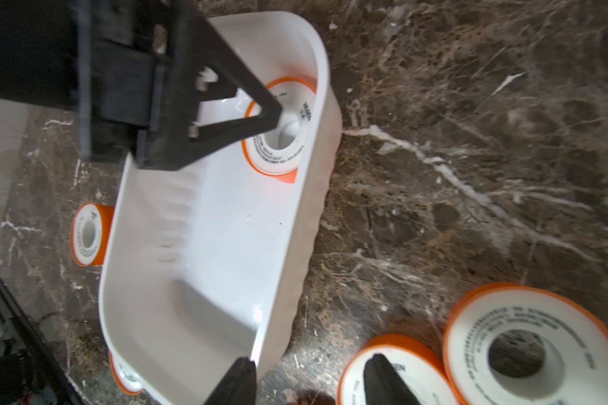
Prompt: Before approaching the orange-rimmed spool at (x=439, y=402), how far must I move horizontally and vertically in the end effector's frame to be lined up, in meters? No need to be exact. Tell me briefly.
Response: It's 0.07 meters right and 0.06 meters down.

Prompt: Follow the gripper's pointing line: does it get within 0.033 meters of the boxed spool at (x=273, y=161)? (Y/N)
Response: N

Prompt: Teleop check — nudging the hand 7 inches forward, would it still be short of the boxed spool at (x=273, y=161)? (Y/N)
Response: N

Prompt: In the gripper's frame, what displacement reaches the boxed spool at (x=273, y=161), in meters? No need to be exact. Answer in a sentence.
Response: The gripper should go 0.03 meters left, 0.04 meters up and 0.13 meters forward.

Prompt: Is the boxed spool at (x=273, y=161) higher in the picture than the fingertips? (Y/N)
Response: Y.

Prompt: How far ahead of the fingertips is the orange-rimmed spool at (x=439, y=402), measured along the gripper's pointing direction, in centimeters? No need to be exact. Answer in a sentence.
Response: The approach depth from the fingertips to the orange-rimmed spool at (x=439, y=402) is about 2 centimeters.

